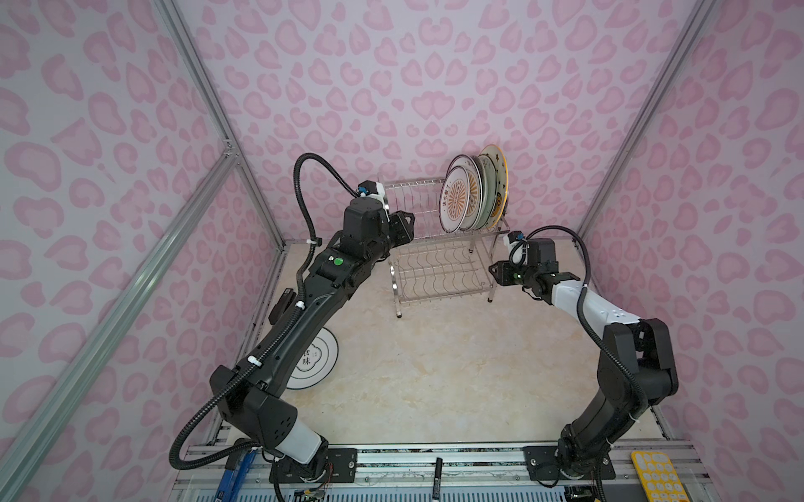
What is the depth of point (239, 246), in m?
1.015
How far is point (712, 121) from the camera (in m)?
0.718
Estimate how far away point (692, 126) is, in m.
0.768
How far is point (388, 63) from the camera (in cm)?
81.0
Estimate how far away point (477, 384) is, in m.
0.880
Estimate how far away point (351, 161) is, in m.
1.011
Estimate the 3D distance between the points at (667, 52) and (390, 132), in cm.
73.3
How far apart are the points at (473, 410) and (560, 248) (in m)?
0.723
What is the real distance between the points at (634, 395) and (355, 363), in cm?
67.5
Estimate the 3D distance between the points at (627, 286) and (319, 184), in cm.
107.4
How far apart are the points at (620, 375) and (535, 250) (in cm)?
35.8
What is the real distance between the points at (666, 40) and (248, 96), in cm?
107.7
